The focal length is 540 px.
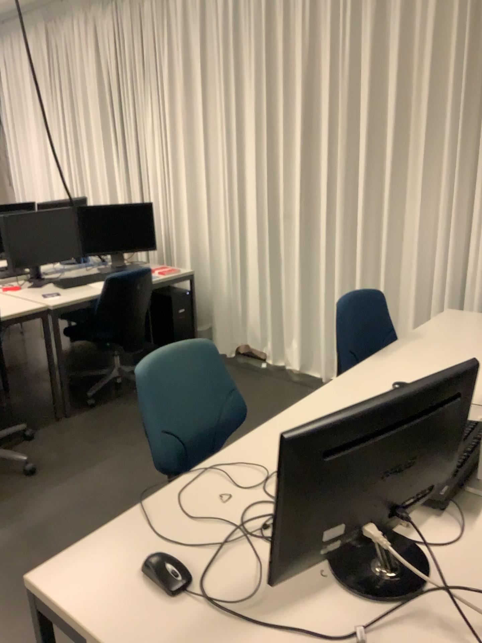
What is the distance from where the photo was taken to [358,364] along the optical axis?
87.9 inches

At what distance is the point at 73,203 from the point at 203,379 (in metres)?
2.62

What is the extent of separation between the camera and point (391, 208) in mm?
3133

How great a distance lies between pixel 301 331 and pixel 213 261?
918 millimetres

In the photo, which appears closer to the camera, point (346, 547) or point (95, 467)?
point (346, 547)

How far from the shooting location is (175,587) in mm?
1019

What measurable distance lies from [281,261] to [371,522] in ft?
9.37

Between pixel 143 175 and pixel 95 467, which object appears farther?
pixel 143 175

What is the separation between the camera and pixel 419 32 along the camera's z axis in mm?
2822

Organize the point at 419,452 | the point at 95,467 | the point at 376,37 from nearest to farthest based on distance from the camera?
the point at 419,452, the point at 95,467, the point at 376,37

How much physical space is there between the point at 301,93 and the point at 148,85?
1.42m

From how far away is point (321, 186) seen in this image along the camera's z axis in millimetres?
3389

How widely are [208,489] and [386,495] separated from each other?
1.59ft

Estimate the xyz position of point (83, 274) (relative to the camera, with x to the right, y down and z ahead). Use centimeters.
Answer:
(-111, -29, 382)

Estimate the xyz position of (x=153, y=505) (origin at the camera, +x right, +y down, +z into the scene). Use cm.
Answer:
(-21, 45, 127)

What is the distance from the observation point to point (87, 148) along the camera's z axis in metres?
4.75

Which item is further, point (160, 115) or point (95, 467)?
point (160, 115)

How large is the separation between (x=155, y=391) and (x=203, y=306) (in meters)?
2.74

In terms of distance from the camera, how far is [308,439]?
2.74 ft

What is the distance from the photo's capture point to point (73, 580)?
106cm

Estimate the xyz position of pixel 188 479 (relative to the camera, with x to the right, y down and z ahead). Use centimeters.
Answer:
(-13, 42, 138)

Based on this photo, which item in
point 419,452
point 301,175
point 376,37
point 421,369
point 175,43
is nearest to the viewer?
point 419,452

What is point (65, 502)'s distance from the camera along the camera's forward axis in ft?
8.23
